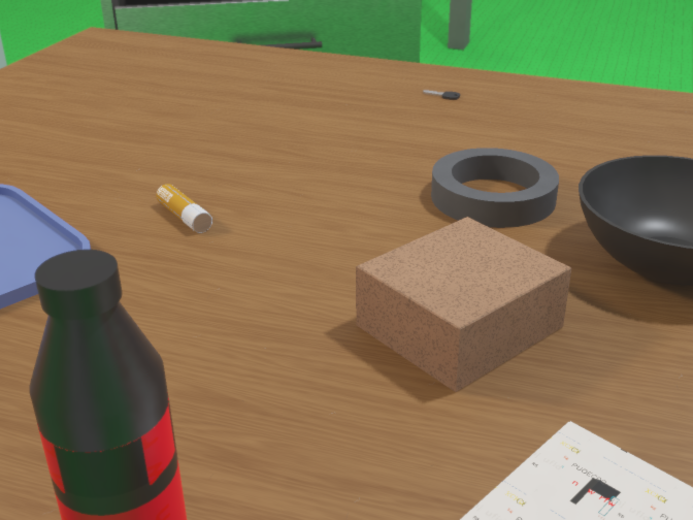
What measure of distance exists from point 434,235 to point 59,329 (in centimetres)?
31.8

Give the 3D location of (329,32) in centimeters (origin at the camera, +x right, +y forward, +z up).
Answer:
(-3.0, 151.8, 40.0)

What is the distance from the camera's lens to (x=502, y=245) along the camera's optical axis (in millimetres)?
584

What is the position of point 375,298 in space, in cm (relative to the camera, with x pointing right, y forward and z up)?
(1.9, 55.8, -2.5)

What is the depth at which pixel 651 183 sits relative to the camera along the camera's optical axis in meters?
0.698

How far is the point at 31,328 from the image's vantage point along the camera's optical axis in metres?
0.590

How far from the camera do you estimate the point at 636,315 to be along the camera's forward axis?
0.595 metres

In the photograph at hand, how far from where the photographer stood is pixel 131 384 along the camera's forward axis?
340 mm

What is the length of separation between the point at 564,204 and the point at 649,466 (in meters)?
0.336

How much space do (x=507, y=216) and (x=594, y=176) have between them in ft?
0.248

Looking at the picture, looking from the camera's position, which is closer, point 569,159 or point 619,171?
point 619,171

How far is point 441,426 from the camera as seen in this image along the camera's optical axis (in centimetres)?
50.0

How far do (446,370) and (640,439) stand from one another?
0.120 metres

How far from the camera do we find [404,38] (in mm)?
1552

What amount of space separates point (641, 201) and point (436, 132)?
25.1 centimetres

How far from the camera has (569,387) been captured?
0.529 metres

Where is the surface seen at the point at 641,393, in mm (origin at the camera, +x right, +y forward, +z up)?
(182, 522, -82)

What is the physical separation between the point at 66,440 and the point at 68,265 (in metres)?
0.069

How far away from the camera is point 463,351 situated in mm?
513
